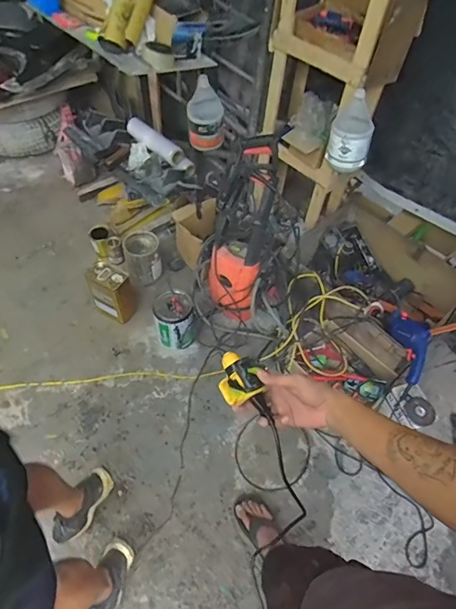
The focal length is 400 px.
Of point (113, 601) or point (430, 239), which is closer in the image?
point (113, 601)

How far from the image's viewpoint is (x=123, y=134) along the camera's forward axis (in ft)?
7.036

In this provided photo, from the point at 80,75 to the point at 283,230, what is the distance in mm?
1477

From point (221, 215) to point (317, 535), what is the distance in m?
1.190

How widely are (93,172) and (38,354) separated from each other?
116.4cm

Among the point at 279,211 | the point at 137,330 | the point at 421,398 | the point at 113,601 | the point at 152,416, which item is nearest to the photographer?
the point at 113,601

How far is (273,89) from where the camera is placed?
1.771m

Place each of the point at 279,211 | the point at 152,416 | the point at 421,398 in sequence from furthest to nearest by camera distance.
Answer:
the point at 279,211, the point at 152,416, the point at 421,398

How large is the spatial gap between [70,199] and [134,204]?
43.1 centimetres

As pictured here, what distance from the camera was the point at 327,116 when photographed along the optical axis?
5.829ft

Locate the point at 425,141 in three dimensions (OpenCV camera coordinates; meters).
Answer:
(0.797, -0.658, 1.633)

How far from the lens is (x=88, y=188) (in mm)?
2372

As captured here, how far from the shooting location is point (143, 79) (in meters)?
2.144

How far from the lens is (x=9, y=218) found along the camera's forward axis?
7.229 ft

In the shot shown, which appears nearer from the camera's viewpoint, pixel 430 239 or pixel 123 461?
pixel 123 461

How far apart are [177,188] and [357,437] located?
5.385ft

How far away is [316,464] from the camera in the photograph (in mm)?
1508

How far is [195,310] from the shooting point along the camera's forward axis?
5.444ft

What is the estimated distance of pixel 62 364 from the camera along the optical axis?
66.68 inches

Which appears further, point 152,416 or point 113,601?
point 152,416

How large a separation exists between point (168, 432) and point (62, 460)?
1.271 ft

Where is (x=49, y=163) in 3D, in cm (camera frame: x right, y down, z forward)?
(-108.4, -85.8, 246.4)

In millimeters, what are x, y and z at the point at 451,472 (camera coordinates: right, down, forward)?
(248, 187, 451)
